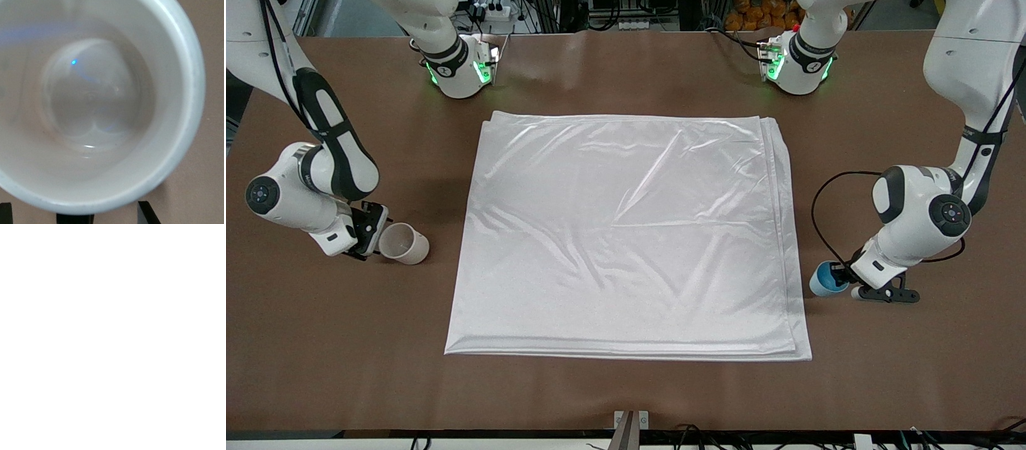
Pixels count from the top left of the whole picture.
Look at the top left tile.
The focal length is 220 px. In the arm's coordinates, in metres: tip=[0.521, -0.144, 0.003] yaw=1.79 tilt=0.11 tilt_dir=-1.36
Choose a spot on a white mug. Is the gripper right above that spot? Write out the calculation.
White mug: pixel (77, 98)
Where the gripper would land: (75, 205)
Error right in the picture ≈ 0.002 m
Error up in the picture ≈ 0.081 m
Picture right, in the arm's axes = (cos(yaw), sin(yaw)) = (cos(1.79), sin(1.79)) = (-0.217, 0.976)
Picture up, in the arm's axes = (-sin(yaw), cos(yaw)) = (-0.976, -0.217)
Move = error right × picture right + error up × picture up = 0.002 × (-0.217, 0.976) + 0.081 × (-0.976, -0.217) = (-0.079, -0.016) m
New position = tip + move = (0.521, -0.144) + (-0.079, -0.016) = (0.442, -0.160) m
Length of the move = √((-0.079)² + (-0.016)²) = 0.081 m
Lined up (within 0.02 m)? 0.081 ≥ 0.02, so no
